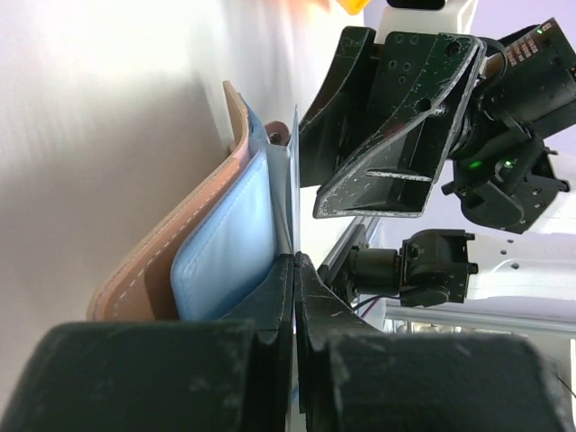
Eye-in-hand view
> Is pixel (x=508, y=256) more than 700 mm from where the picture was taken? (Y/N)
N
> Distance of pixel (x=231, y=103) relative to pixel (x=561, y=344)? Tell me briefly.
It's about 982 mm.
> Distance from camera: which is greater, pixel (x=36, y=39) or pixel (x=546, y=238)? Tell me briefly.
Pixel (x=546, y=238) is farther.
> Compute the depth of pixel (x=231, y=103) in camera coordinates. Tell me briefly.
Somewhere near 178 mm.
> Which is closest to the camera between pixel (x=561, y=344) and pixel (x=3, y=171)? Tell me briefly.
I'd say pixel (x=3, y=171).
> How far does pixel (x=386, y=206) lie from the point of view of this shot? Tell me briefly.
Estimated at 211 mm.
> Q: distance between pixel (x=546, y=238) and pixel (x=36, y=39)? Tell me briefly.
Approximately 475 mm.
